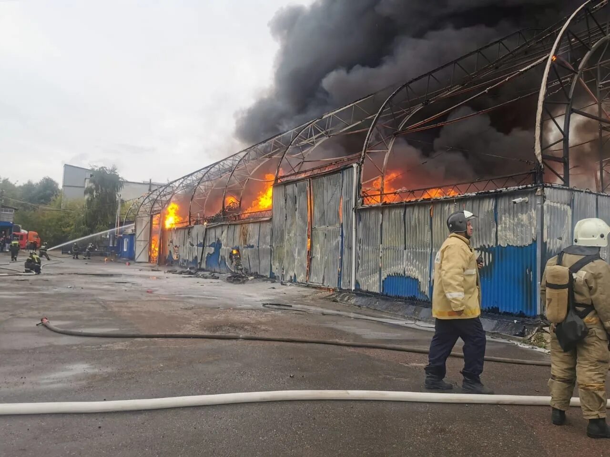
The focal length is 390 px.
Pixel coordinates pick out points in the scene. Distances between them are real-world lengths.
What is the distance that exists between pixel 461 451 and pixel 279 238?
1302 cm

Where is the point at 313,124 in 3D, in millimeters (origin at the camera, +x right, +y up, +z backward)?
(381, 4515, -16703)

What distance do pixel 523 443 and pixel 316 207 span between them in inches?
432

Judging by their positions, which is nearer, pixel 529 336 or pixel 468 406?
pixel 468 406

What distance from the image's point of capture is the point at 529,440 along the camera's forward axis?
109 inches

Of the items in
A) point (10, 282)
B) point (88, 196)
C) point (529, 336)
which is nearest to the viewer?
point (529, 336)

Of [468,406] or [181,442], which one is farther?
[468,406]

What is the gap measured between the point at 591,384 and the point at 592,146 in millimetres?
18103

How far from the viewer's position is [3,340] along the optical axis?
5.29m

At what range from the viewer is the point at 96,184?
143ft

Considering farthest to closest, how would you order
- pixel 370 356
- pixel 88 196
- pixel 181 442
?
pixel 88 196
pixel 370 356
pixel 181 442

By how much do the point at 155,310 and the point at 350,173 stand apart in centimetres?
689

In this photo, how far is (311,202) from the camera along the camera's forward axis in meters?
13.7

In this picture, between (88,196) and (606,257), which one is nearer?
(606,257)

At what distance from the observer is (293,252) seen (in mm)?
14398

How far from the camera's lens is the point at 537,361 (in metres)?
5.13

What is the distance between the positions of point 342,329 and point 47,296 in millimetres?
7598

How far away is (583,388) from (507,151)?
736 inches

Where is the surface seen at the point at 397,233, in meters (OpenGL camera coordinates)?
(2.44, -0.12, -10.17)

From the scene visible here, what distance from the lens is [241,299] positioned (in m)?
10.9

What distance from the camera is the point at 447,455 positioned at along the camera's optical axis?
2523 millimetres

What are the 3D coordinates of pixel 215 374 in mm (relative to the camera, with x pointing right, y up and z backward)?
(-936, -1522, -4031)

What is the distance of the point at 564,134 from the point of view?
27.1 ft
